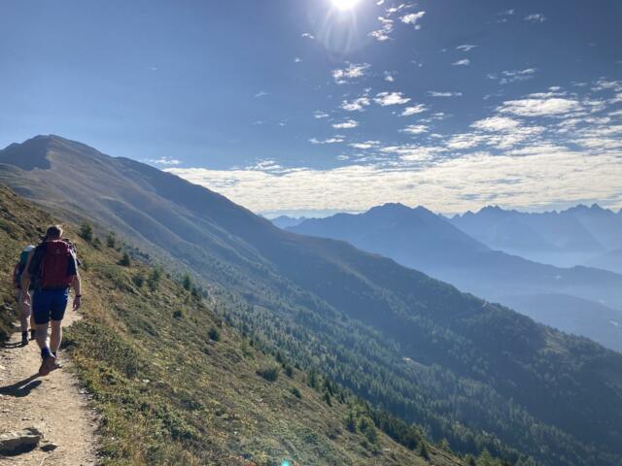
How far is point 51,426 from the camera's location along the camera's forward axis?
1183cm

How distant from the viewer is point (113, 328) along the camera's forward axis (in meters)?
25.0

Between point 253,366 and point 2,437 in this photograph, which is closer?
point 2,437

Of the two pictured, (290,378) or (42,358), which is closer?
(42,358)

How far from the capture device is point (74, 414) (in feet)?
42.4

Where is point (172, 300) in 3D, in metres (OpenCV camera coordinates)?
(-18.47, 9.01, 48.25)

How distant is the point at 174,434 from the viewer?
603 inches

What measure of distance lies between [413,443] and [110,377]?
6063cm

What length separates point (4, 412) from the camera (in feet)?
38.1

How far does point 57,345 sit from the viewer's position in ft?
46.7

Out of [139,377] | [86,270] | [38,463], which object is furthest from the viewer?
[86,270]

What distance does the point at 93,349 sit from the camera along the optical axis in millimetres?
19125

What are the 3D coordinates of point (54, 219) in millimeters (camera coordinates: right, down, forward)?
(-37878, -1941, 53500)

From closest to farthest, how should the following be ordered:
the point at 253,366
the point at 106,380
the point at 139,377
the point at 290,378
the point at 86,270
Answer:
the point at 106,380
the point at 139,377
the point at 86,270
the point at 253,366
the point at 290,378

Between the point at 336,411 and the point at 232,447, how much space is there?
1481 inches

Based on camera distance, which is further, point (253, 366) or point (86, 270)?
point (253, 366)

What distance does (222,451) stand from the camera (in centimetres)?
1603

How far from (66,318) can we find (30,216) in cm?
2841

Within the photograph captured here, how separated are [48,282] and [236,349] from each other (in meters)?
35.5

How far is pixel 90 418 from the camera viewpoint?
12977mm

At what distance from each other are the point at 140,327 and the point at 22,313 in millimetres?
16668

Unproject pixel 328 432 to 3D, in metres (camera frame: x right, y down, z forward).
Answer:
(1.79, 19.86, 35.97)

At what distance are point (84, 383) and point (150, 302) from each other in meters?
27.7
